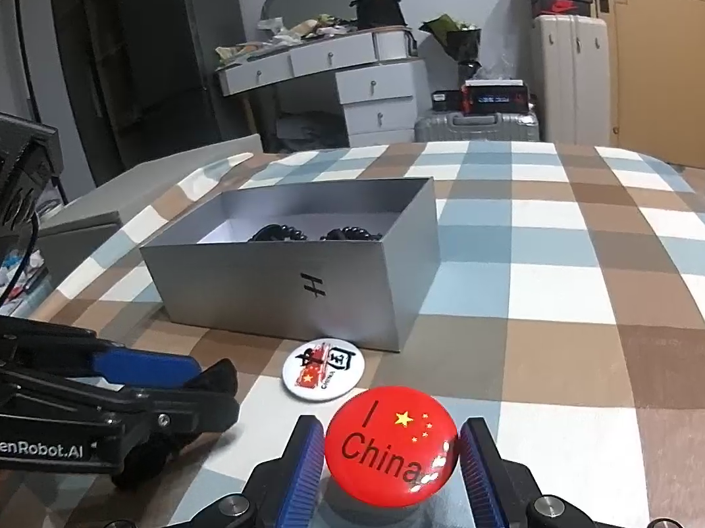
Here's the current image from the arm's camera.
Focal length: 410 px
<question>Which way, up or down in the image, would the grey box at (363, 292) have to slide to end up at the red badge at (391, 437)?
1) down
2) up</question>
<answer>1)</answer>
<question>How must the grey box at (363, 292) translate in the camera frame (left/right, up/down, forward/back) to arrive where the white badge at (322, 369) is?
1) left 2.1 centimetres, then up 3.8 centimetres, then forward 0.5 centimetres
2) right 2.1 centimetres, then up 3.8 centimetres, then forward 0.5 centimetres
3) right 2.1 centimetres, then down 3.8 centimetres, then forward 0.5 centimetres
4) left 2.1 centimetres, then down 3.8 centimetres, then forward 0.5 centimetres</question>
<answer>4)</answer>
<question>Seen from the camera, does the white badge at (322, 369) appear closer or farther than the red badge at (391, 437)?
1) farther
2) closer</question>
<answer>1)</answer>
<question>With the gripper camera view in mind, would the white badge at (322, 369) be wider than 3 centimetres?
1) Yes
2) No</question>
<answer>1)</answer>
